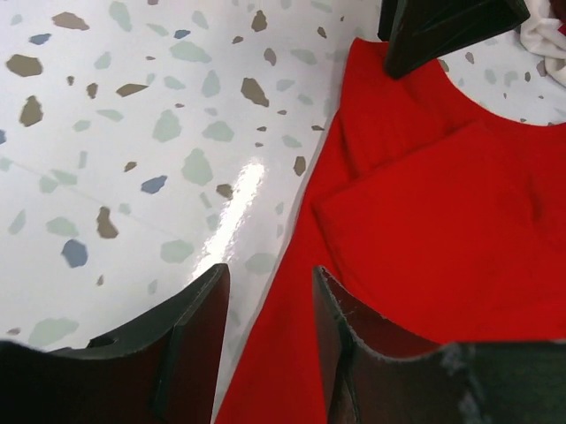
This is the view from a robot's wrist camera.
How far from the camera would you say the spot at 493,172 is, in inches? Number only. 9.8
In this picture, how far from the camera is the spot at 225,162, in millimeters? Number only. 219
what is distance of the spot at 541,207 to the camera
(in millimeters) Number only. 249
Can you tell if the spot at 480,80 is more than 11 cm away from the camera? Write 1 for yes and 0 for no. 1
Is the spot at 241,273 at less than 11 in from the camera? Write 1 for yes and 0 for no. 1
